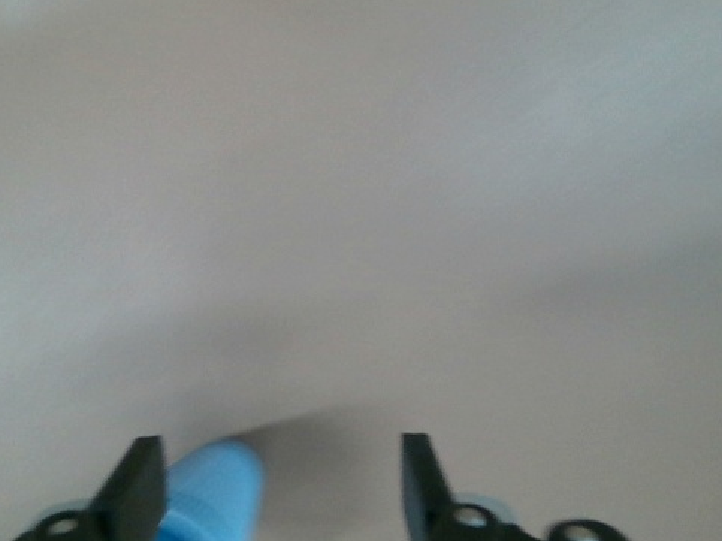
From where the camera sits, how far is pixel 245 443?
1.330ft

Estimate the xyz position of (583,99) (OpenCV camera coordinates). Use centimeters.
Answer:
(14.0, -10.8, 36.9)

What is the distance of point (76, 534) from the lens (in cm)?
10.7

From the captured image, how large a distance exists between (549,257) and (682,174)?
9.5 cm

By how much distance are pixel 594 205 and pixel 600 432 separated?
0.484ft

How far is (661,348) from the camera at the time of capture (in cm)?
38.2

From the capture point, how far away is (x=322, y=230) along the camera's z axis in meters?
0.39

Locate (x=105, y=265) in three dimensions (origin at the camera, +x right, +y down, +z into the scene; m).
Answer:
(-0.182, -0.004, 0.399)

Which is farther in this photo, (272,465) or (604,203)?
(272,465)

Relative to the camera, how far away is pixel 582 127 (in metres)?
0.37

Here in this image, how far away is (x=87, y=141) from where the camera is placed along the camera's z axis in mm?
390

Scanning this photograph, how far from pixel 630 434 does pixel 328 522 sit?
0.687 ft

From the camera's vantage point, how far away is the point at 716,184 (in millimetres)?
370

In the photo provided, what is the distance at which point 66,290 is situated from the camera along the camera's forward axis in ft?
1.32

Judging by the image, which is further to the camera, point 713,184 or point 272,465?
point 272,465

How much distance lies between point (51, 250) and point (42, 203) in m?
0.03

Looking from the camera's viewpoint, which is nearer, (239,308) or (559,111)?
(559,111)

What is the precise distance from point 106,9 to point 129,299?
0.20m

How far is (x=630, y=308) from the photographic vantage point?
380 millimetres

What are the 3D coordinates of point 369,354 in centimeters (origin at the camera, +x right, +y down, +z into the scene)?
(0.5, 5.7, 39.4)

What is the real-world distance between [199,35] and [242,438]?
280mm
